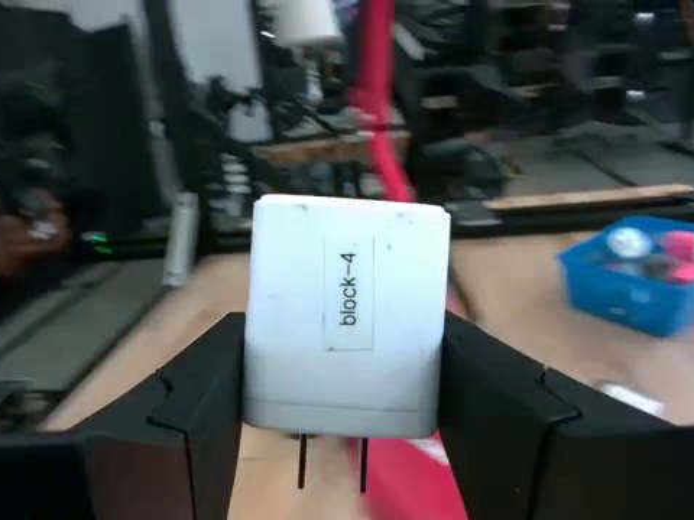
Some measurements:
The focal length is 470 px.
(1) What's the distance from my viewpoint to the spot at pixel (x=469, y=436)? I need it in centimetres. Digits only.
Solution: 8.4
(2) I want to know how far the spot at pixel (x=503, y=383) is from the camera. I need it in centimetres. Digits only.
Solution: 7.3
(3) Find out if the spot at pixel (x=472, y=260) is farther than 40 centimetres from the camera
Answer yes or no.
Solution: yes
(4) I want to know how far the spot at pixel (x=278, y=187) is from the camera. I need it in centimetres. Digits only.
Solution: 70.0
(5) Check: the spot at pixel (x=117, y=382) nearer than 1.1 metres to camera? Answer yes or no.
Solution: yes
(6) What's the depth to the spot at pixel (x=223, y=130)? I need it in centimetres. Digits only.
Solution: 68.1
